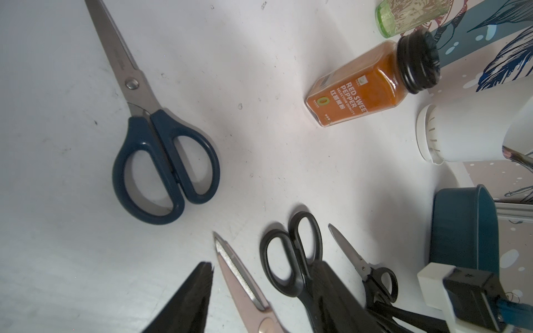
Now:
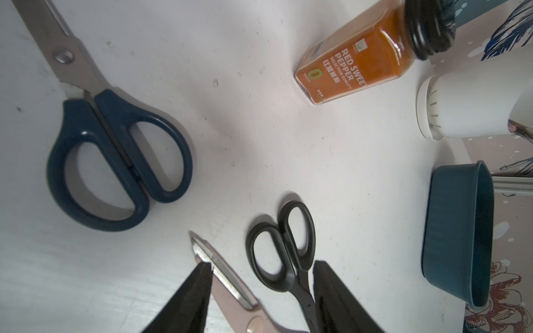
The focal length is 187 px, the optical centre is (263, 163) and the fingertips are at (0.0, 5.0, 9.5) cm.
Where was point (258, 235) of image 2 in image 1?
[271, 240]
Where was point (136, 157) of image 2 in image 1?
[178, 165]
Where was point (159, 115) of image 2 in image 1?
[197, 131]
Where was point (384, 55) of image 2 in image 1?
[382, 88]
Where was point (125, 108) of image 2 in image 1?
[173, 125]
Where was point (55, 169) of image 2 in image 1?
[119, 171]
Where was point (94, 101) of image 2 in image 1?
[150, 118]
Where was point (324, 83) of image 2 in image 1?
[331, 109]
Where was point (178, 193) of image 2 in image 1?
[207, 197]
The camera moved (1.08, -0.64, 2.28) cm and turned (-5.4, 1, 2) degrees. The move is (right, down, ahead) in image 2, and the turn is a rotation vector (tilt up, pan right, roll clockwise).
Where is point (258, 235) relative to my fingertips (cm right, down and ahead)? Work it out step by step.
Same point in image 1: (271, 240)
Lens distortion: small
With the camera's turn undone = (271, 240) rotated by (5.4, -1, -2) degrees = (270, 220)
Shift in y = 220 - 235 = -15 px
Pixels from centre = 220 - 163 = 57 px
Depth = (focal length · move down - pixels from centre · move ahead) / shift = (187 · (-0.64) - 57 · 2.28) / (-15) = (-119.68 - 129.96) / (-15) = -249.64 / (-15) = 16.6 cm
Right of the camera ≈ -0.4 cm
Down from the camera ≈ 6.0 cm
Offset = (right, down, depth) - fingertips = (-0.4, 6.0, 16.6) - (0.0, 5.0, 9.5) = (-0.4, 1.0, 7.1) cm
If I closed now, would that point be between the fingertips? no
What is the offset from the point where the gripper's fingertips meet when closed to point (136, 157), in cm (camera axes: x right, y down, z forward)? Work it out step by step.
Same point in image 1: (178, 165)
Lens distortion: small
With the camera's turn undone = (178, 165) rotated by (5.4, -1, -2) degrees = (174, 150)
Shift in x = 174 - 136 = 38 px
Pixels from centre = 174 - 263 = -89 px
Depth = (focal length · move right - pixels from centre · move ahead) / shift = (187 · 1.08 - (-89) · 2.28) / 38 = (201.96 - (-202.92)) / 38 = 404.88 / 38 = 10.7 cm
Right of the camera = (x - centre x) · depth / focal length = (136 - 263) · 10.7 / 187 = -7.3 cm
Down from the camera = (y - centre y) · depth / focal length = (157 - 163) · 10.7 / 187 = -0.3 cm
Offset = (right, down, depth) - fingertips = (-7.3, -0.3, 10.7) - (0.0, 5.0, 9.5) = (-7.3, -5.3, 1.2) cm
If I closed now, would that point be between the fingertips? no
